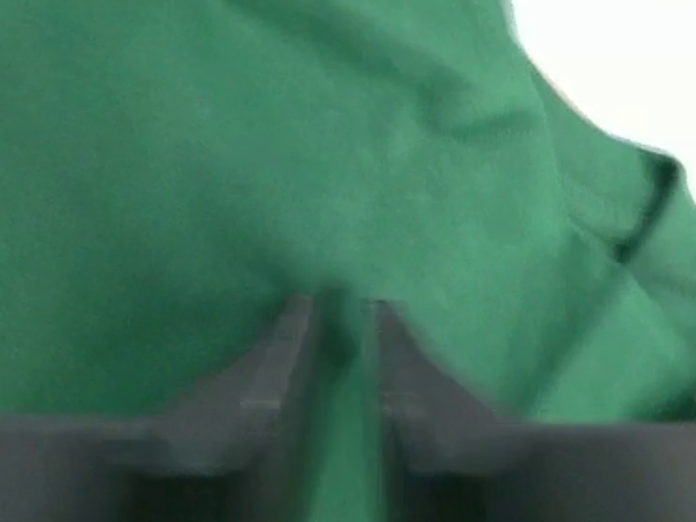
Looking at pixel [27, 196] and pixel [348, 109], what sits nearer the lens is pixel [27, 196].
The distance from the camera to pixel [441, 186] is 16 cm.
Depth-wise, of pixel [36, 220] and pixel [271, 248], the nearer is pixel [36, 220].
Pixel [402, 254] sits 15 cm from the camera.
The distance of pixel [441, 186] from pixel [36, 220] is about 8 cm.
